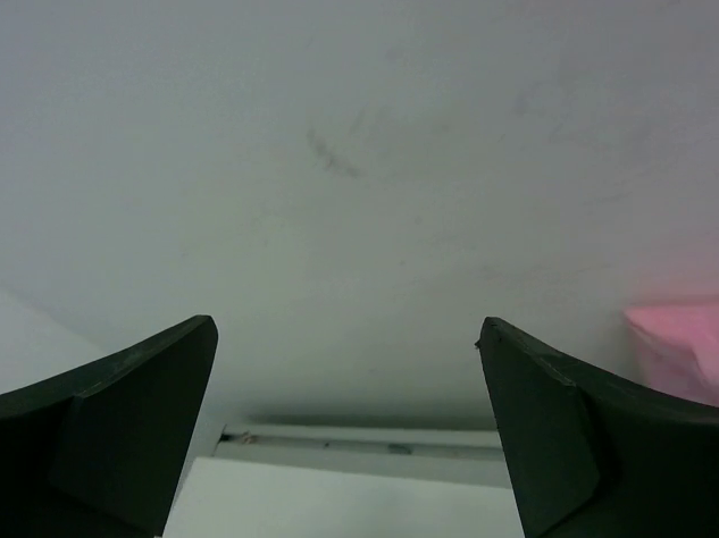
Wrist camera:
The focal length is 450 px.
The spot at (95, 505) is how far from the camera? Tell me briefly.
It's 84 mm away.
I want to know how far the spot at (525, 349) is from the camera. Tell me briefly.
The depth is 110 mm.
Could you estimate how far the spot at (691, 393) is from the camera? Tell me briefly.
The depth is 218 mm.
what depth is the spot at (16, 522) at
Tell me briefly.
Approximately 67 mm.
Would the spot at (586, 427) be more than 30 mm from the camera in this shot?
yes
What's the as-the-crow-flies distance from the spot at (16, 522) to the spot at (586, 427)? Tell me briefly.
Just about 95 mm.
